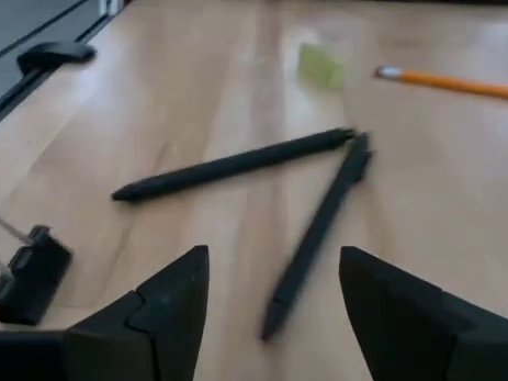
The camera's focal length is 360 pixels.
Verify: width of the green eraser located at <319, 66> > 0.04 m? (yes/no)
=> no
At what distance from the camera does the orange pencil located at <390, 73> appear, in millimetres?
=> 285 mm
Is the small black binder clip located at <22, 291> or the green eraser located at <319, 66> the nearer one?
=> the small black binder clip
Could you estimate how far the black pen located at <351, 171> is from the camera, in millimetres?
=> 187 mm
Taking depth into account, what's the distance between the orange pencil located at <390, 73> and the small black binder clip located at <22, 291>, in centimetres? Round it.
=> 29 cm
